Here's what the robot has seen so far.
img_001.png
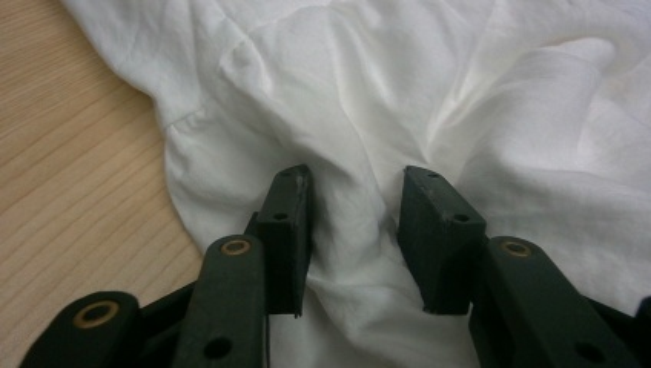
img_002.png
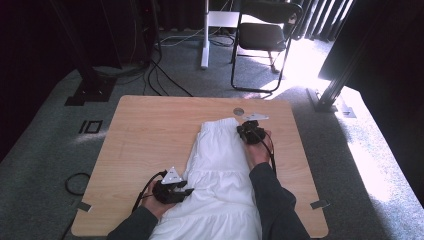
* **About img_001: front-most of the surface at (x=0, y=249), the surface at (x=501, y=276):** The surface at (x=501, y=276).
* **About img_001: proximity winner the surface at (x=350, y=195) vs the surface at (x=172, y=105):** The surface at (x=350, y=195).
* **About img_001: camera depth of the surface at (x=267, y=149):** 5 inches.
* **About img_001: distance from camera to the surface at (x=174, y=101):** 5 inches.
